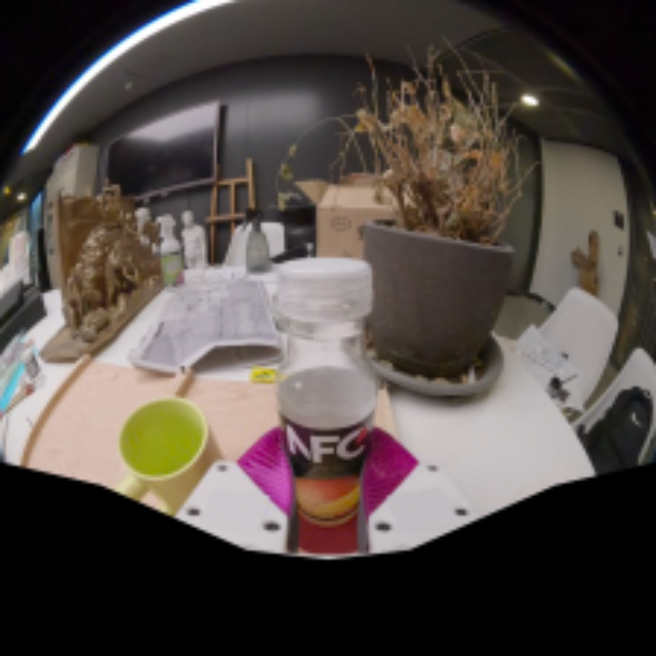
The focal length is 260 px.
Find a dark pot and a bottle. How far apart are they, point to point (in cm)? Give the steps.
Dark pot: at (437, 303), depth ≈ 26.9 cm
Bottle: at (326, 385), depth ≈ 9.5 cm
Difference across the image ≈ 13.2 cm
Depth difference = 26.9 - 9.5 = 17.4 cm
Distance = √(difference across the image² + depth difference²) = √(13.2² + 17.4²) = 21.8 cm
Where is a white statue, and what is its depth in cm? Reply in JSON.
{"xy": [194, 241], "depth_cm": 186.3}
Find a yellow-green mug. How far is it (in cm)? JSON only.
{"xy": [165, 446], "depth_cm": 17.3}
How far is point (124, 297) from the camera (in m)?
0.482
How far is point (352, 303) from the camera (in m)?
0.088
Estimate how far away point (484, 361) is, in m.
0.362
